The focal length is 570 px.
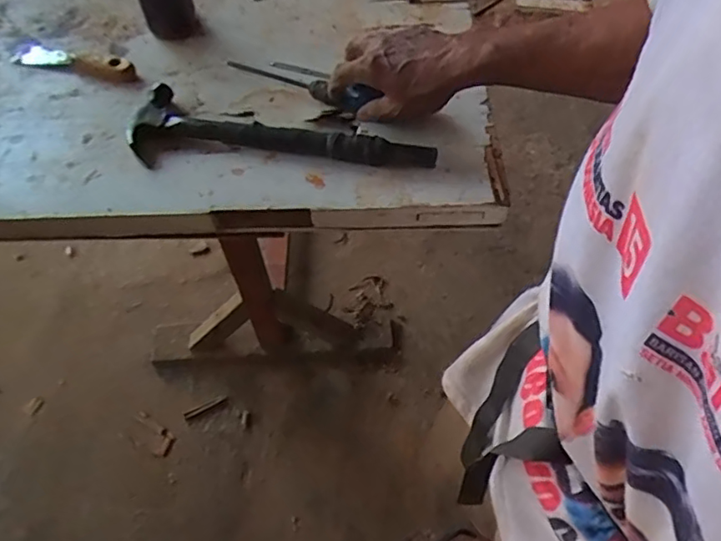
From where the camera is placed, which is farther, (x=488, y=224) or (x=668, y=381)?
(x=488, y=224)

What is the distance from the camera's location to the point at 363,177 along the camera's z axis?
0.59 m

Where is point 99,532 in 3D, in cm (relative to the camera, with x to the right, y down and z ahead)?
(-55.0, 55.2, 119.6)

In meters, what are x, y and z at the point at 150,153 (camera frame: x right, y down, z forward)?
(-0.220, -0.123, 0.595)

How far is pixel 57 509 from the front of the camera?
1.22 meters

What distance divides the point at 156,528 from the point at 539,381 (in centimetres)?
106.0

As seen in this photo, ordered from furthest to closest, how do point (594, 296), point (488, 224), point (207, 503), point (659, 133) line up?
point (207, 503), point (488, 224), point (594, 296), point (659, 133)

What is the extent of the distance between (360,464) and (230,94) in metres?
0.90

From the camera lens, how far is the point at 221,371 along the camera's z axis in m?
1.35

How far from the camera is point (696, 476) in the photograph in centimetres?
22.8

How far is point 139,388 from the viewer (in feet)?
4.48

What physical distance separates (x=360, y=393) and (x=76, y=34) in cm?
93.3

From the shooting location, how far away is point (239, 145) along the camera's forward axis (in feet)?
1.99

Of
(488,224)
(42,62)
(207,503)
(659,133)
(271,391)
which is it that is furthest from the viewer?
(271,391)

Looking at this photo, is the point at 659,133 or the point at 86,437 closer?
the point at 659,133

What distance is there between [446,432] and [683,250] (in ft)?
1.85

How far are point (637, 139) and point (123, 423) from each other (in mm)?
1336

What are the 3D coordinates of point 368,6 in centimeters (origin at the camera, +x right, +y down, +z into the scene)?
(1.0, -34.8, 74.9)

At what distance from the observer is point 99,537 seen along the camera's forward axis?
1.19 m

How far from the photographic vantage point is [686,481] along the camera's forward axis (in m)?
0.24

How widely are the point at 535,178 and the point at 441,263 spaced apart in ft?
1.47

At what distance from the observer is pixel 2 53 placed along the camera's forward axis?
28.63 inches
